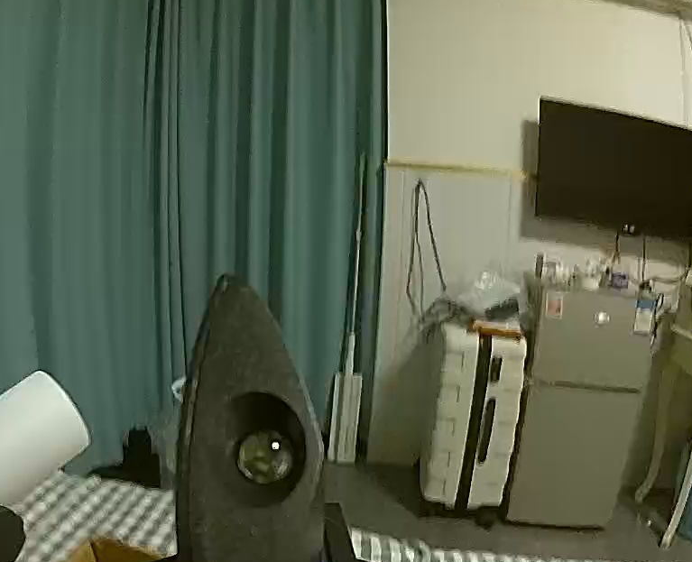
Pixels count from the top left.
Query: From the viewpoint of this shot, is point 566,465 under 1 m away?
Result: No
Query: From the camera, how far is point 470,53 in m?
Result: Roughly 1.92 m
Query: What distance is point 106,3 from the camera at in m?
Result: Roughly 1.69 m
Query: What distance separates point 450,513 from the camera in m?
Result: Roughly 1.73 m
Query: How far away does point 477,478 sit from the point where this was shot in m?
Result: Roughly 1.65 m
